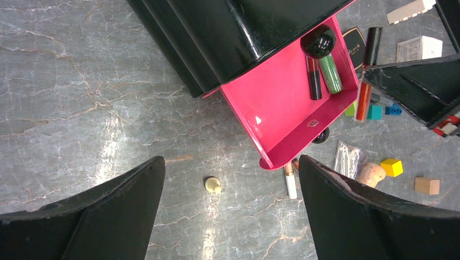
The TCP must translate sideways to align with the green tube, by 13.5 cm right.
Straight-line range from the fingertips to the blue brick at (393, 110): 43.8 cm.
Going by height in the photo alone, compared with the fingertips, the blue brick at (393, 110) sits higher.
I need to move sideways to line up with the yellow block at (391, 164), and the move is 29.9 cm right.
